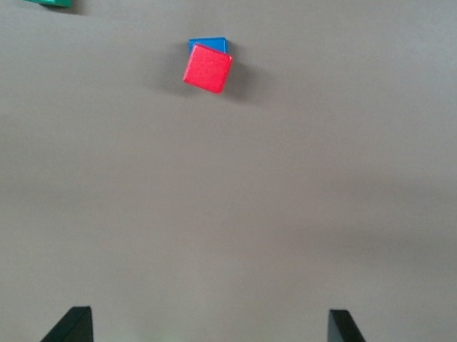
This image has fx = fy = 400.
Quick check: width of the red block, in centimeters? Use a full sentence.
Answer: The real-world width of the red block is close to 5.1 cm.
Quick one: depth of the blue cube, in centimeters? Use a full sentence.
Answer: As far as I can tell, the blue cube is 53.6 cm from the camera.
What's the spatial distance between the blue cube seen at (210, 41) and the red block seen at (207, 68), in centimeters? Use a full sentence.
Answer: Measured point to point, the blue cube and the red block are 6.2 cm apart.
